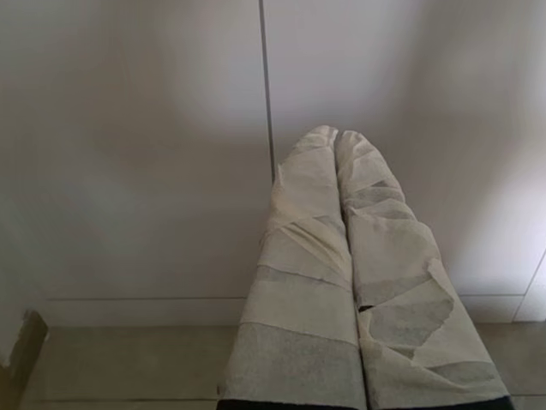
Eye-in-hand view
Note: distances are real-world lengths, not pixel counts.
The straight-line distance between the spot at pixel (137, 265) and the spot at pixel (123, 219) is thirteen centimetres.
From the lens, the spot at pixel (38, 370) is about one hundred ten centimetres away.
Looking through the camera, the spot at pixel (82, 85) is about seventy centimetres away.
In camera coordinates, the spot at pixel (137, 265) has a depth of ninety-nine centimetres.
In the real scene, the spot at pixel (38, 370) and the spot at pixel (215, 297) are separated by thirty-seven centimetres, point to point.
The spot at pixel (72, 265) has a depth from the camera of ninety-nine centimetres.
